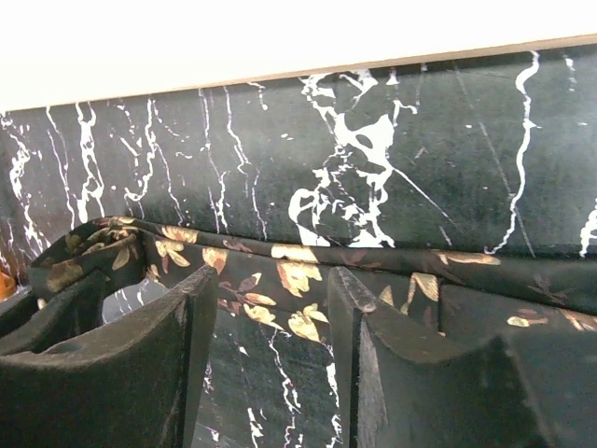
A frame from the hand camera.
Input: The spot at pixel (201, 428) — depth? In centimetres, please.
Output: The camera is 34.6 centimetres from the spot at pixel (201, 428).
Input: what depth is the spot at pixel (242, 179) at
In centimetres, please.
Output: Maybe 22.9 centimetres.
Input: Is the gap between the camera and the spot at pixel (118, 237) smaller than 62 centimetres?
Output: yes
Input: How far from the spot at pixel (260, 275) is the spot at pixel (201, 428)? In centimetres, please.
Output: Estimated: 20.2 centimetres.
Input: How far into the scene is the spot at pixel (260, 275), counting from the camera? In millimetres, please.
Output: The spot at pixel (260, 275) sits about 225 millimetres away.
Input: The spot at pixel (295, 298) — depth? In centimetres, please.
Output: It's 21.6 centimetres away.
